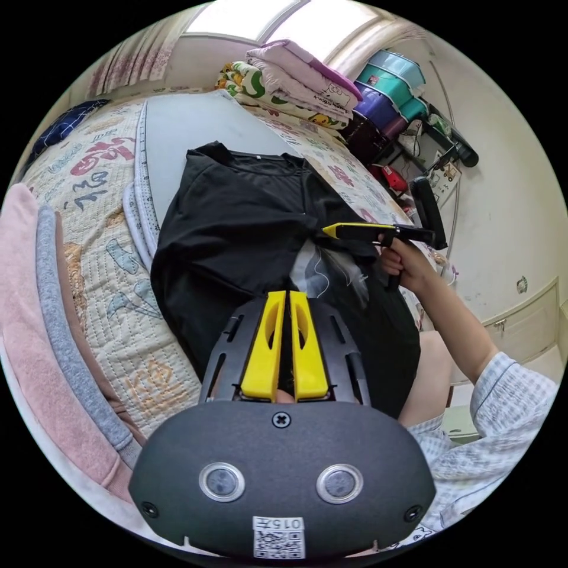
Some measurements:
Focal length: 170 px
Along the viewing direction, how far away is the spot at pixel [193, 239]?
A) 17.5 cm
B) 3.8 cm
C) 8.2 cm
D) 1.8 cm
A
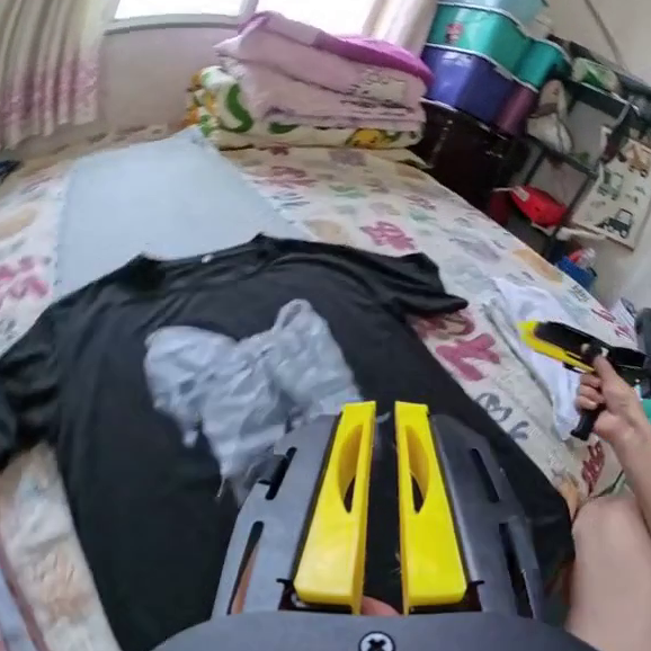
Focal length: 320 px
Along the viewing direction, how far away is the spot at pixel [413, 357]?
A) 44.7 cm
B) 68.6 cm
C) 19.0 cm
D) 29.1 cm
A
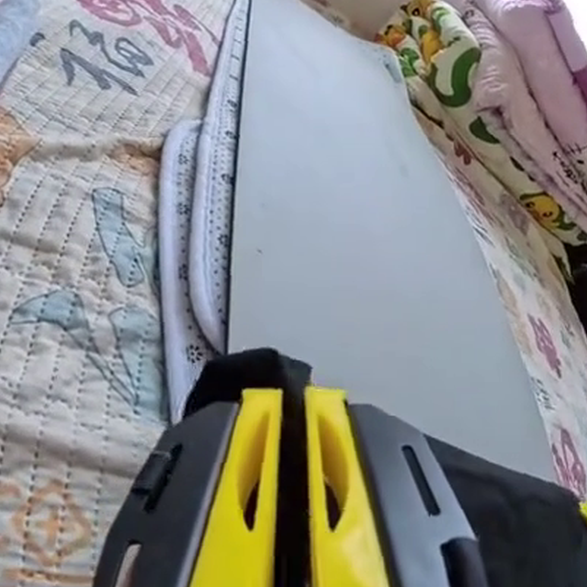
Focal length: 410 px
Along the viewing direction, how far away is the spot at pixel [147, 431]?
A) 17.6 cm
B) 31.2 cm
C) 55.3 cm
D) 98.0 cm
A
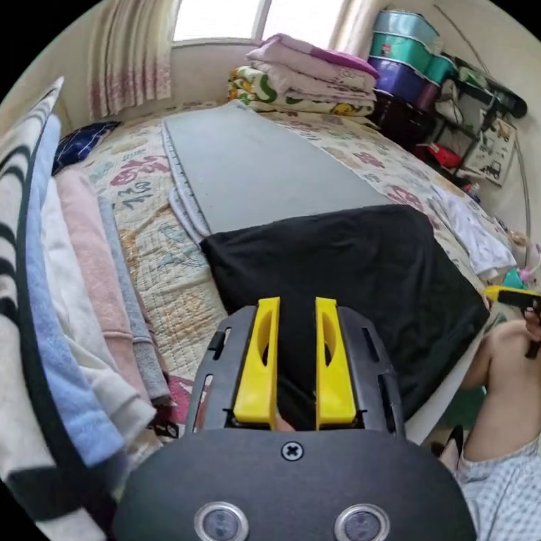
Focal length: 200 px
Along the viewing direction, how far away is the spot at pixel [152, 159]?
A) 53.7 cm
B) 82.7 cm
A
